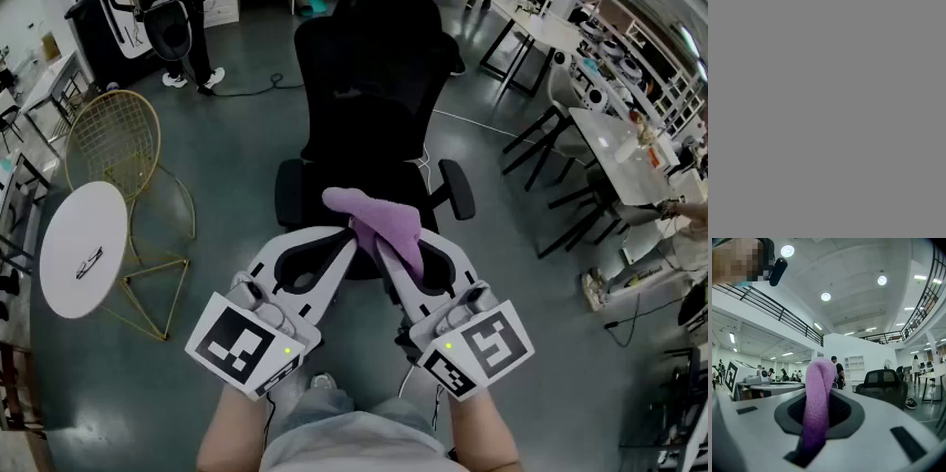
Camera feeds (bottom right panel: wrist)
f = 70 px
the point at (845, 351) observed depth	3.5 m.
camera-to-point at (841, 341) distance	3.8 m.
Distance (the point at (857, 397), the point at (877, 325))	7.9 m.
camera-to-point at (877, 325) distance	5.7 m.
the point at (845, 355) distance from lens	3.5 m.
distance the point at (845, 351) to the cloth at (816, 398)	3.6 m.
